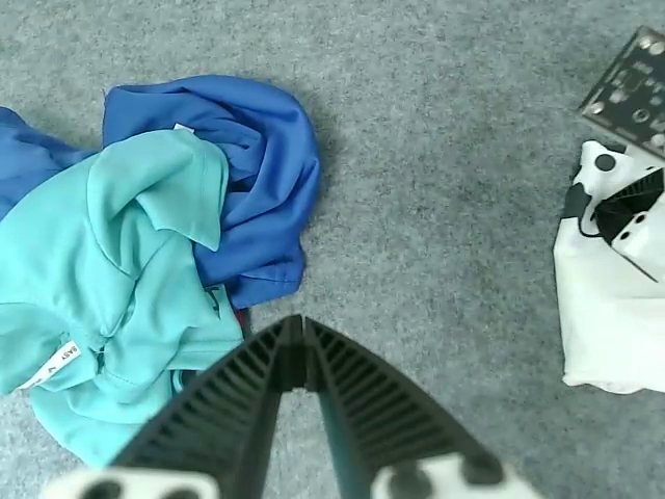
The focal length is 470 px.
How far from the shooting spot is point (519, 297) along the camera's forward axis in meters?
0.291

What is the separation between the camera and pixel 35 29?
345mm

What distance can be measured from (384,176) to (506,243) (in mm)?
88

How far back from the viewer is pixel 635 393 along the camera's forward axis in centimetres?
27.9

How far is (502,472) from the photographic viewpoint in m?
0.076

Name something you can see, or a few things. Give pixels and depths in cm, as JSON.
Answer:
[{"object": "blue shirt", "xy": [260, 177], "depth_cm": 27.7}, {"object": "teal shirt", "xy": [104, 260], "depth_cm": 23.6}]

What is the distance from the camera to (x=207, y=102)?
0.306m

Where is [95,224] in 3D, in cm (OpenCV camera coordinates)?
(-11.7, -1.3, 23.4)

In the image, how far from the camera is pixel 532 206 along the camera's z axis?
0.296 meters

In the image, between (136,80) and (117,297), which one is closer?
(117,297)

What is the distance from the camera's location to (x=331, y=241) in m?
0.306

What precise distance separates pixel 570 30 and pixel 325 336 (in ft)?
0.959

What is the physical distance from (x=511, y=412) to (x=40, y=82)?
0.391 m

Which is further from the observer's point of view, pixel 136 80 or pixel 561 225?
pixel 136 80

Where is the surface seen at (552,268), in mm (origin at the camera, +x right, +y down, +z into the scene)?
(137, 11, 291)

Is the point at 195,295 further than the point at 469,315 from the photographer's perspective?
No

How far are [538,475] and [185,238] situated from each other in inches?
9.70

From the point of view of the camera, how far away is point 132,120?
304 mm
